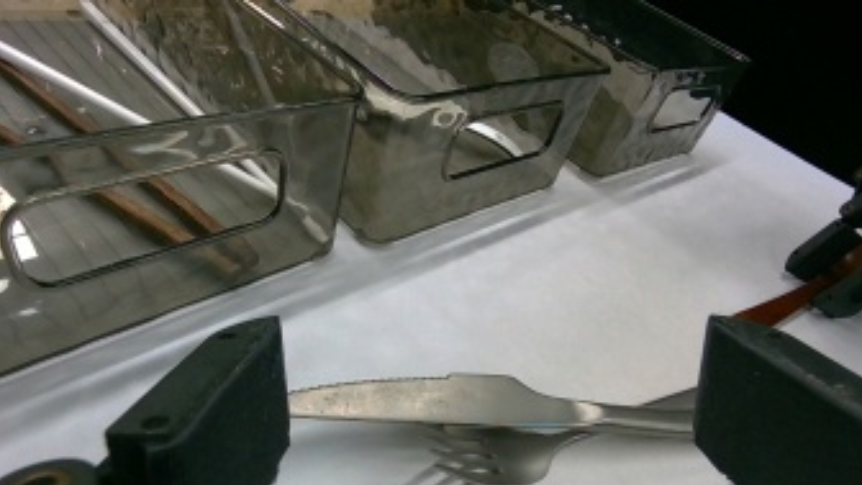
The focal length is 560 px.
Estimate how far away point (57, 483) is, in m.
0.060
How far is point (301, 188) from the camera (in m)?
0.208
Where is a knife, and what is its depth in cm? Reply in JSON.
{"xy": [491, 401], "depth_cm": 19.5}
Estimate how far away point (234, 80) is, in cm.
26.3
